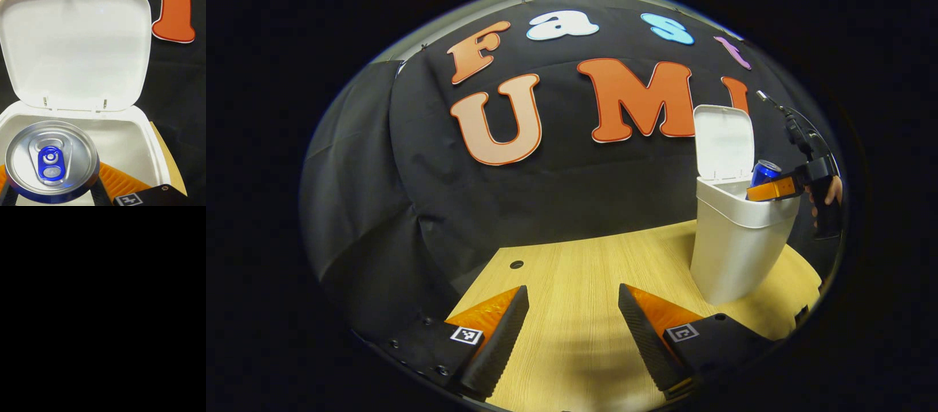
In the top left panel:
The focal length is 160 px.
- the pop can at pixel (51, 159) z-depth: 0.07 meters
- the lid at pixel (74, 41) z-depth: 0.16 meters
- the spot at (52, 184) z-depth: 0.07 meters
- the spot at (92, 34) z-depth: 0.16 meters
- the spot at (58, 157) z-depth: 0.08 meters
